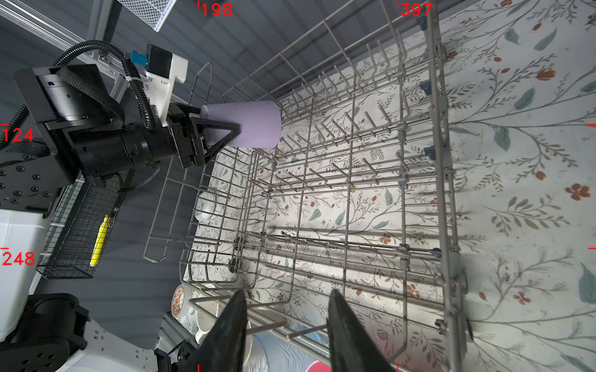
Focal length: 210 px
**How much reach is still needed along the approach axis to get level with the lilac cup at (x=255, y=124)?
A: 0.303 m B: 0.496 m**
A

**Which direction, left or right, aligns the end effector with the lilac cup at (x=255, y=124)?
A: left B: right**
A

